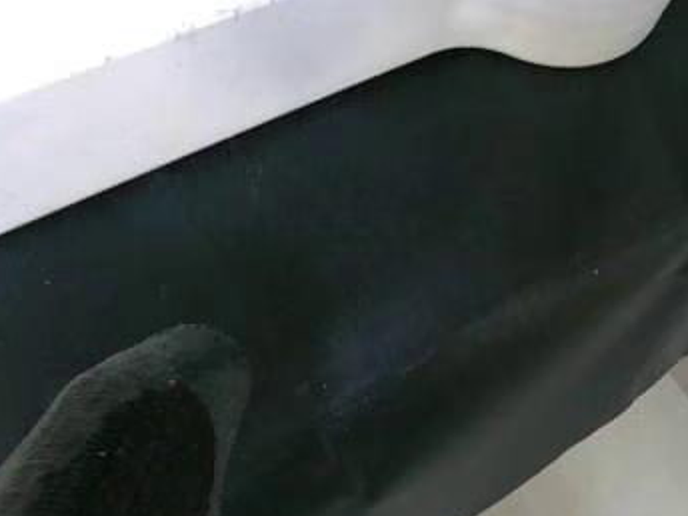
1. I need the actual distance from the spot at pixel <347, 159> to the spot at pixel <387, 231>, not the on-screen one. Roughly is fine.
It's about 2 centimetres.
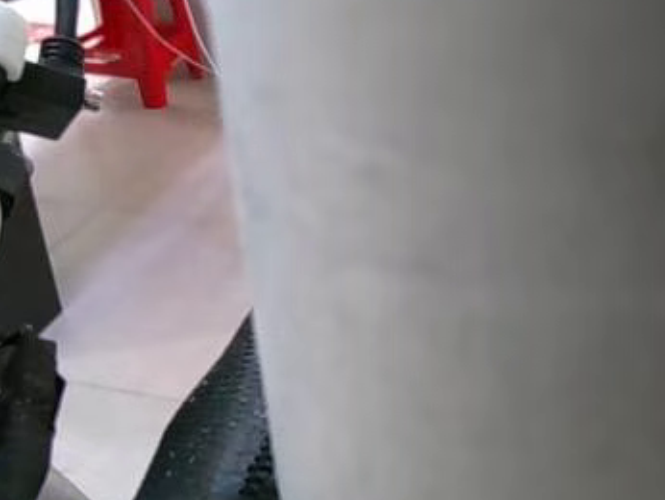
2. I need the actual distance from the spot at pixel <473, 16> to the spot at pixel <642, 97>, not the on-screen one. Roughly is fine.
It's about 1 centimetre.
